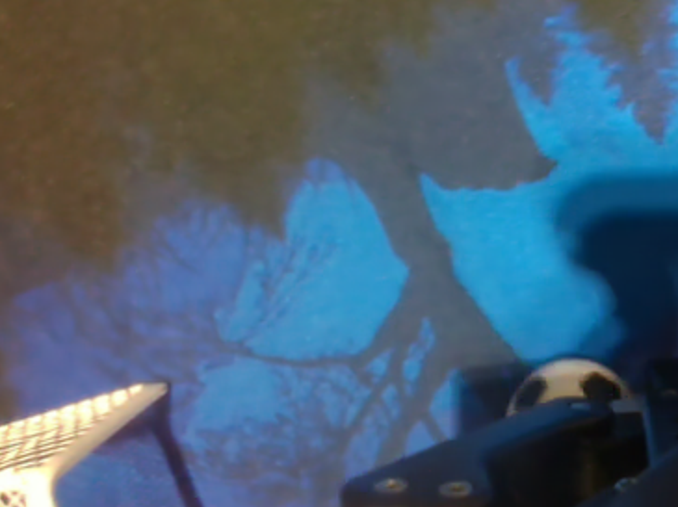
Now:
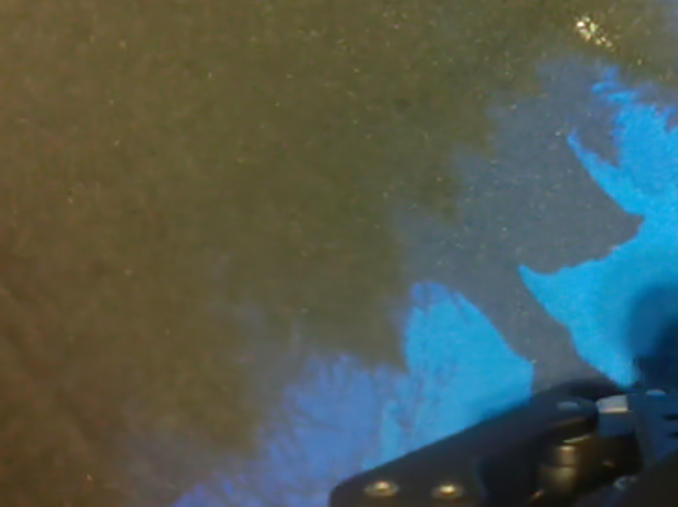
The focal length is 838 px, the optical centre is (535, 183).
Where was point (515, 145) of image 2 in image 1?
[451, 53]
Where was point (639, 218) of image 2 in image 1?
[553, 163]
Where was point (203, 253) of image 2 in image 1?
[105, 62]
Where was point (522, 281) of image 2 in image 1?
[421, 188]
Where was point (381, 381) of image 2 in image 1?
[254, 242]
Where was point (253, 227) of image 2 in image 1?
[163, 51]
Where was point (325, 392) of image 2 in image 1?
[196, 236]
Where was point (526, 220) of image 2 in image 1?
[440, 130]
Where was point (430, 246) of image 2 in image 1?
[337, 126]
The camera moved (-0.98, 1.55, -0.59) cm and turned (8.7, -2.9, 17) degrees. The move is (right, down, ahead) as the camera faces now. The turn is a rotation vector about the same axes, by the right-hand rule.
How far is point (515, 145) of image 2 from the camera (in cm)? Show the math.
In image 1: (451, 53)
Lens distortion: small
Corrected for the turn = (451, 53) rotated by (-8.7, 2.9, -17) degrees = (479, 203)
Parallax in y = 203 - 145 = 58 px
Pixels from centre = 203 - 183 = 20 px
Depth = (focal length * move down - pixels from centre * move ahead) / parallax = (838 * 1.55 - 20 * (-0.59)) / 58 = (1298.9 - (-11.8)) / 58 = 1310.7 / 58 = 22.6 cm
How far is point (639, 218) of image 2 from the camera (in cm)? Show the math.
In image 1: (553, 163)
Lens distortion: small
Corrected for the turn = (553, 163) rotated by (-8.7, 2.9, -17) degrees = (607, 278)
Parallax in y = 278 - 218 = 60 px
Pixels from centre = 278 - 183 = 95 px
Depth = (focal length * move down - pixels from centre * move ahead) / parallax = (838 * 1.55 - 95 * (-0.59)) / 60 = (1298.9 - (-56.05)) / 60 = 1354.95 / 60 = 22.6 cm
